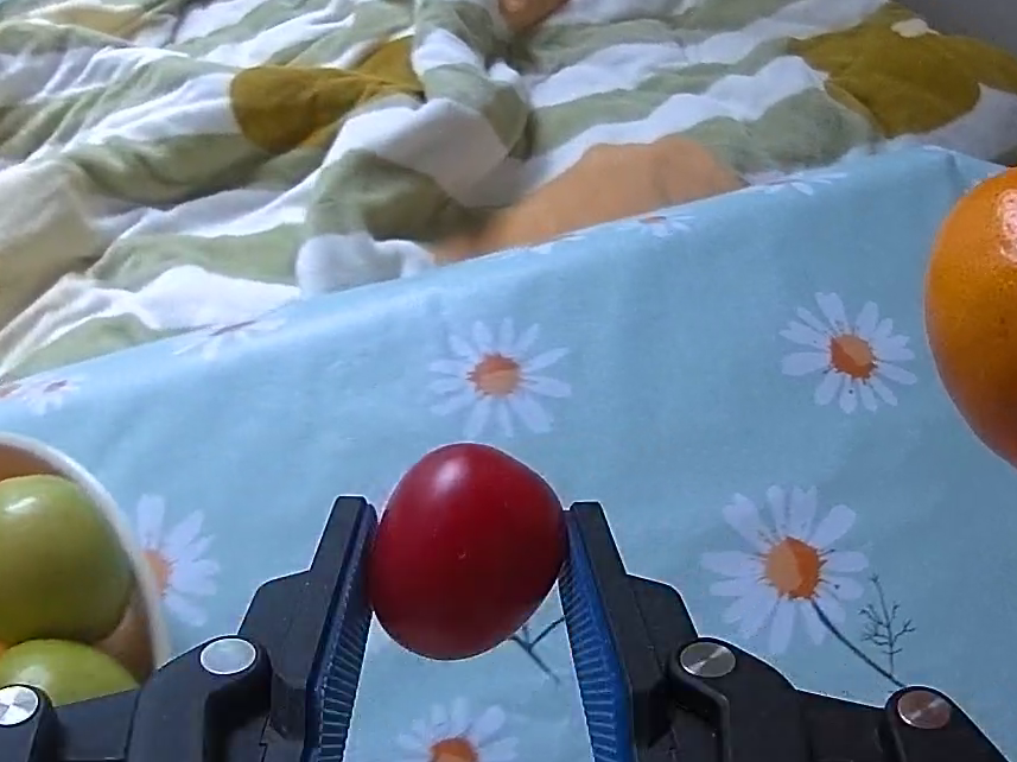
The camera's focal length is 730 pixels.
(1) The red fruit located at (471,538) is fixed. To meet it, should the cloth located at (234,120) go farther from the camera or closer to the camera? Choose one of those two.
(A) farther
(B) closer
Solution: (B)
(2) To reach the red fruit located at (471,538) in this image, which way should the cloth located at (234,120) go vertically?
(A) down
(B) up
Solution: (A)
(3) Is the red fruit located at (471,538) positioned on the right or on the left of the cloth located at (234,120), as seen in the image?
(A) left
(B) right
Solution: (B)
